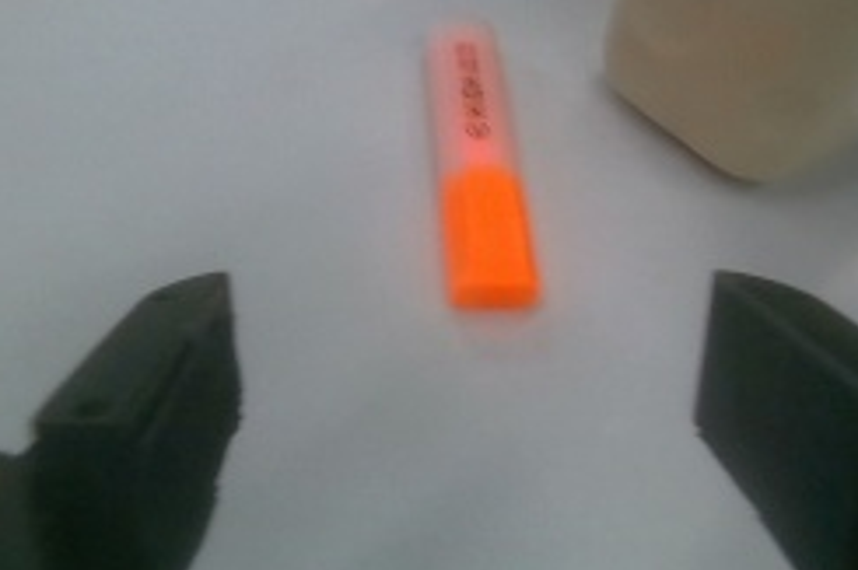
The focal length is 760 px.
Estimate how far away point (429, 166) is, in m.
0.24
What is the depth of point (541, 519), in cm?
17.2
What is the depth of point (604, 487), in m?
0.18
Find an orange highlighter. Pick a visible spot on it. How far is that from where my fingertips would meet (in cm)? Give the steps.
Where the fingertips would meet: pixel (461, 327), depth: about 11.4 cm
Orange highlighter: pixel (481, 187), depth: about 21.5 cm
Ahead = object depth - fingertip depth = 21.5 - 11.4 = 10.1 cm
Right of the fingertips: about 1.4 cm
Down from the fingertips: about -3.3 cm
Straight-line distance = sqrt(ahead^2 + right^2 + down^2) = sqrt(10.1^2 + 1.4^2 + (-3.3)^2) = 10.7 cm
